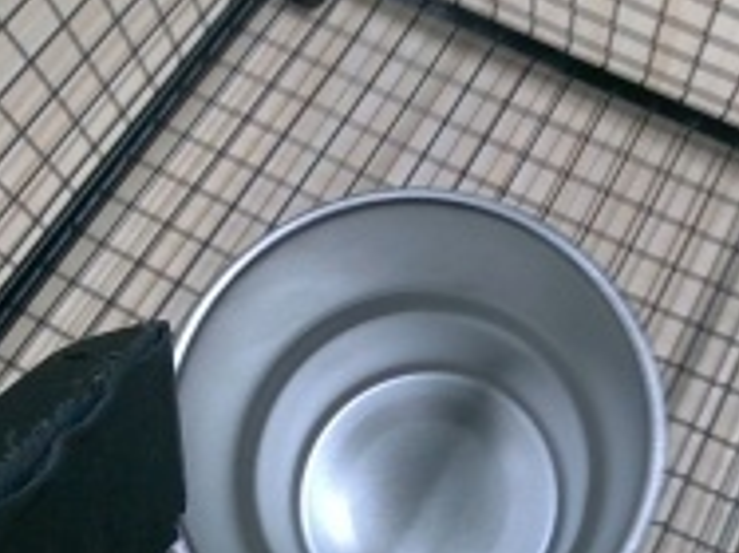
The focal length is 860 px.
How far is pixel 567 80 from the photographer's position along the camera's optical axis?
0.843 feet

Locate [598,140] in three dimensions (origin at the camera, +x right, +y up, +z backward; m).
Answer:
(0.068, 0.040, -0.248)

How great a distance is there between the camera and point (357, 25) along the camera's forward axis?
0.272 m

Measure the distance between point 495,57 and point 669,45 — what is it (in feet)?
0.182

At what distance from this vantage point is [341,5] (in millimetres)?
276

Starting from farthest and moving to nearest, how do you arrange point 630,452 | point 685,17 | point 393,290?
point 685,17
point 393,290
point 630,452

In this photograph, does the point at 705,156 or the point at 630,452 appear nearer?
the point at 630,452

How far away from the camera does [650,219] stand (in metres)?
0.239

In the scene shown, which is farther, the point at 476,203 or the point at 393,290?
the point at 393,290

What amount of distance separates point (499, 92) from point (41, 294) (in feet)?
0.466

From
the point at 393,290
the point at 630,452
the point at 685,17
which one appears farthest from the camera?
the point at 685,17

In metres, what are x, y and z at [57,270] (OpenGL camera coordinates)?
(-0.084, 0.001, -0.247)

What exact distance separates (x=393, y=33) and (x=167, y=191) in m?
0.084

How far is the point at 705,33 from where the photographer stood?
0.857ft

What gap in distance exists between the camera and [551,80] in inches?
10.18

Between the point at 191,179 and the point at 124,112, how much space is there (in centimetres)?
2.6

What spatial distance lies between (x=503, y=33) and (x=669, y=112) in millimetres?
55

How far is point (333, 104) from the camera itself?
0.862 ft

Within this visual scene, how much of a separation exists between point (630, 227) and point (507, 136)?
0.046 metres

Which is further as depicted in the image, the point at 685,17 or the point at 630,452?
the point at 685,17

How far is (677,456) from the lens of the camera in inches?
8.38

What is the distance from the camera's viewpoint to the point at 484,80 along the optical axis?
0.261 metres

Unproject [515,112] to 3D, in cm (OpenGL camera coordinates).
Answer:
(4.5, 4.9, -25.5)
